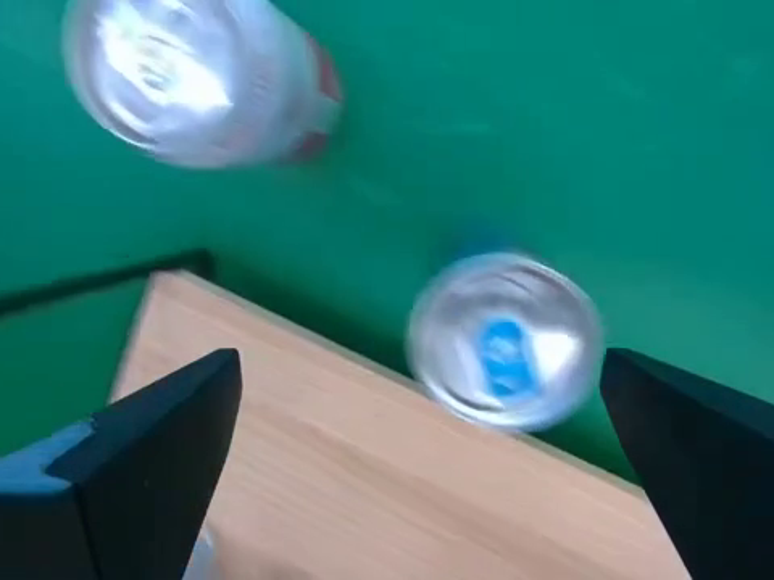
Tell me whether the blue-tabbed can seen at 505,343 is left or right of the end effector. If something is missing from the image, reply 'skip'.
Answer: right
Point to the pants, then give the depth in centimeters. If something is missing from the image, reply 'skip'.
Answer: skip
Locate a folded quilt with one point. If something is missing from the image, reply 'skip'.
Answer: skip
